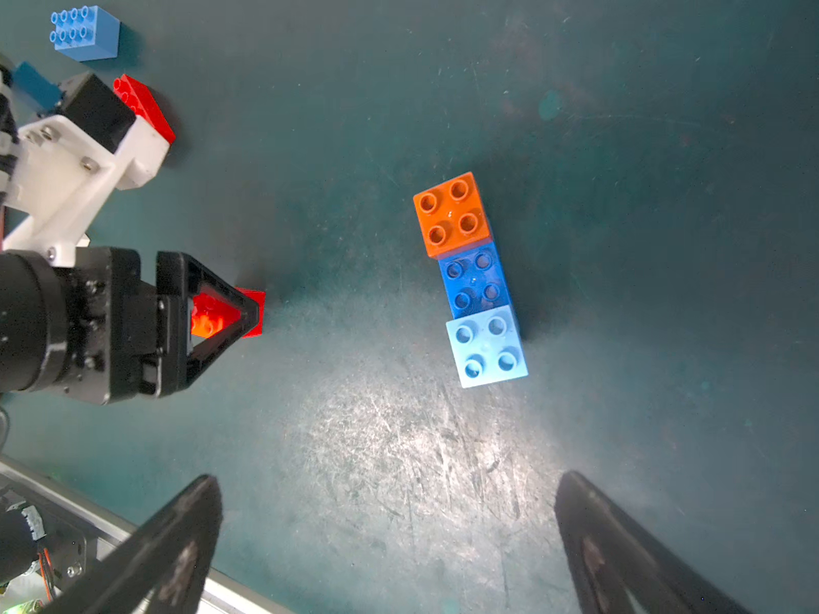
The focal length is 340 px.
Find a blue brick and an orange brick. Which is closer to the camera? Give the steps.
Blue brick: pixel (84, 35), depth ≈ 31.6 cm
Orange brick: pixel (452, 220), depth ≈ 17.4 cm
Compare the depths: 17.4 < 31.6
Answer: orange brick
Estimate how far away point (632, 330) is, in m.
0.178
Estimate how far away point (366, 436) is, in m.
0.236
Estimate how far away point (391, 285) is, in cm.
22.8
